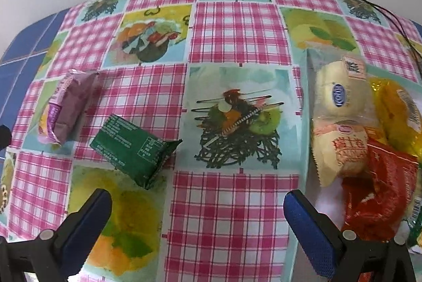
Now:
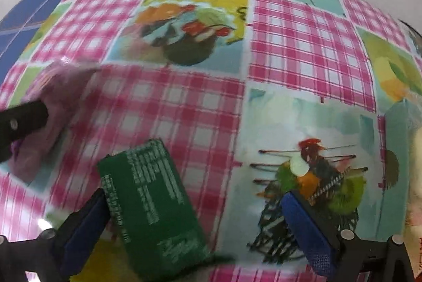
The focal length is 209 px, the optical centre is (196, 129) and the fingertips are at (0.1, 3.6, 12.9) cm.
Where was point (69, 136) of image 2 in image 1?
[84, 116]
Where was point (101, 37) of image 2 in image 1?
[96, 53]
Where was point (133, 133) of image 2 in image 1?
[123, 106]
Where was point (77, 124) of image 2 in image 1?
[89, 108]
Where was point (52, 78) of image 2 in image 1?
[71, 81]
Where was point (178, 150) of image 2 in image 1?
[149, 109]
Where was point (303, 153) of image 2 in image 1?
[226, 99]
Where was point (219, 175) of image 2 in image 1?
[173, 119]
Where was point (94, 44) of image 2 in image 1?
[92, 59]
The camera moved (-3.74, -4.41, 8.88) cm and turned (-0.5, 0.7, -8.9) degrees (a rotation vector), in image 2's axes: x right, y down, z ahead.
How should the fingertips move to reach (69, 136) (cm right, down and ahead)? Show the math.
In image 1: (84, 116)
Lens distortion: too large to triangulate
Depth by eye: about 14.1 cm
Right of the camera: about -9.9 cm
Down from the camera: about 0.6 cm
From the fingertips = (right, down, depth) - fingertips = (-9.9, 0.6, 14.1) - (0.1, 3.6, 12.9) = (-10.0, -3.0, 1.2) cm
Between the fingers? no
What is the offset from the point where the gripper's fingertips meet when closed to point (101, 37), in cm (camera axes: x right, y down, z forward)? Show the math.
In image 1: (96, 53)
Lens distortion: too large to triangulate
Depth by eye: about 17.9 cm
Right of the camera: about -9.5 cm
Down from the camera: about -9.2 cm
From the fingertips = (right, down, depth) - fingertips = (-9.5, -9.2, 17.9) - (0.1, 3.6, 12.9) = (-9.6, -12.8, 5.0) cm
Between the fingers? no
